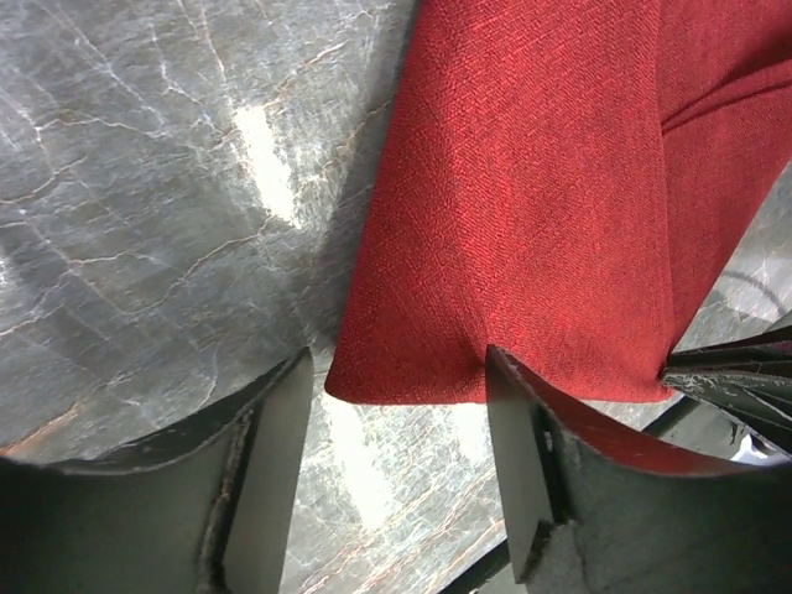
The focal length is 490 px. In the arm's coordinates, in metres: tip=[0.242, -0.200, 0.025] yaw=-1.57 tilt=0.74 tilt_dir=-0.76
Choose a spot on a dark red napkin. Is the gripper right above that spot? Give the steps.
Dark red napkin: pixel (584, 157)
Going straight down, the gripper lands at: (397, 359)
Error right in the image ≈ 0.090 m
Error up in the image ≈ 0.055 m
Image right, in the arm's axes = (cos(yaw), sin(yaw)) = (cos(-1.57), sin(-1.57)) = (0.001, -1.000)
Image up, in the arm's axes = (-sin(yaw), cos(yaw)) = (1.000, 0.001)
Move = error right × image right + error up × image up = 0.090 × (0.001, -1.000) + 0.055 × (1.000, 0.001) = (0.055, -0.090) m
Goal = tip + move = (0.242, -0.200) + (0.055, -0.090) = (0.297, -0.290) m
Length of the move = √(0.055² + (-0.090)²) = 0.105 m
Lined up (within 0.02 m)? 0.105 ≥ 0.02, so no
